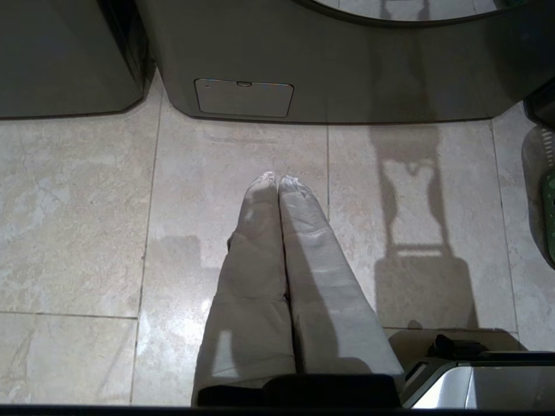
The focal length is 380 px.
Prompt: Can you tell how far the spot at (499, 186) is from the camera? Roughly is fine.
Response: Estimated at 766 millimetres.

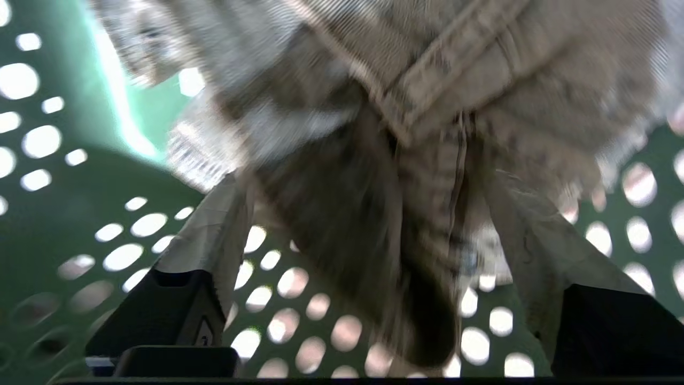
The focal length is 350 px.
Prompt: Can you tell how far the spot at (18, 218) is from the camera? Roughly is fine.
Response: Estimated at 189 millimetres.

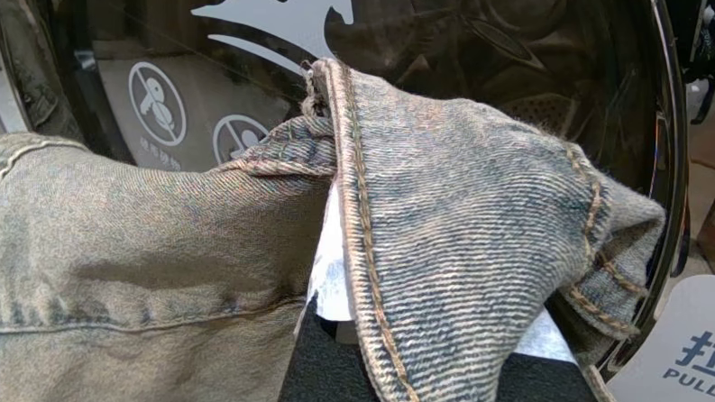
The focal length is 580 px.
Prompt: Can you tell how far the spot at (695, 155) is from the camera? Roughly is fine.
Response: Estimated at 196 millimetres.

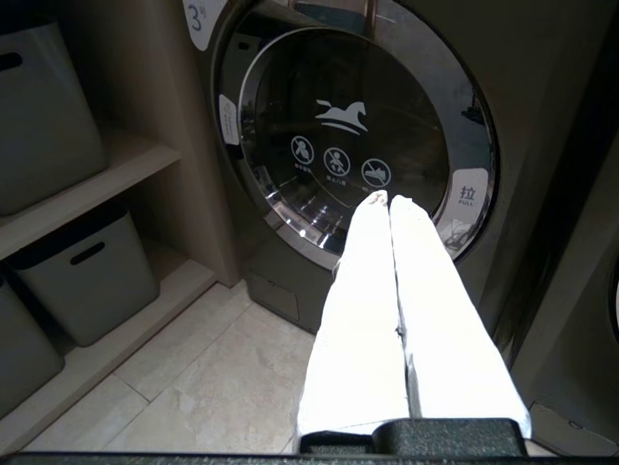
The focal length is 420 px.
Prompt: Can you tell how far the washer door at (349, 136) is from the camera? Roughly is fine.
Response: Estimated at 705 millimetres.

